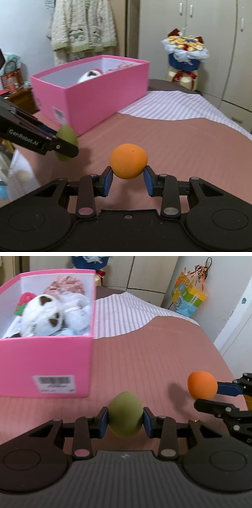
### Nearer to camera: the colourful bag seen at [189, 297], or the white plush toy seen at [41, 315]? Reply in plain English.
The white plush toy is closer.

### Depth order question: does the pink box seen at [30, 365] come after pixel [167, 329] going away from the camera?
No.

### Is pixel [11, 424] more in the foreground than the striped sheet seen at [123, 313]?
Yes.

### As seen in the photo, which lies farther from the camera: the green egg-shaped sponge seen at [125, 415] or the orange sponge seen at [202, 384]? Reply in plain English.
The orange sponge is further away.

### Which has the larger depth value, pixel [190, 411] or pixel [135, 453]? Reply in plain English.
The more distant is pixel [190, 411].

